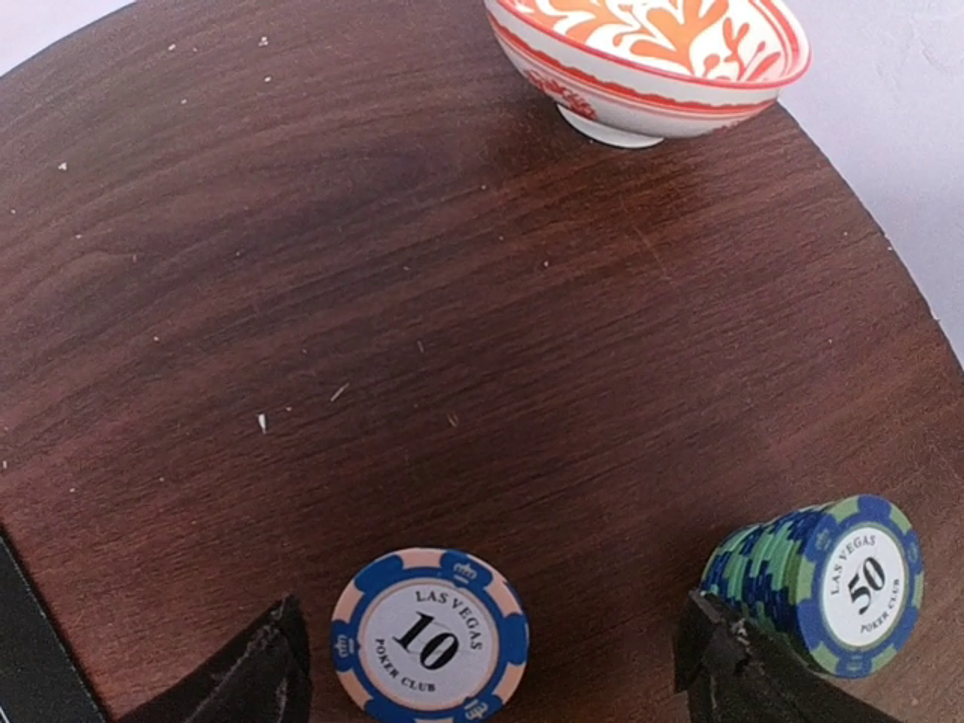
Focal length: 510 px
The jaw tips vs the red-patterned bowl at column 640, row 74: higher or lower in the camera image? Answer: lower
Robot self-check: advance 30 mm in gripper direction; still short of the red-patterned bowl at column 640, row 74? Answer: yes
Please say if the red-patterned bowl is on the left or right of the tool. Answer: right
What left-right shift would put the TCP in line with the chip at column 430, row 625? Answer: 14 mm left
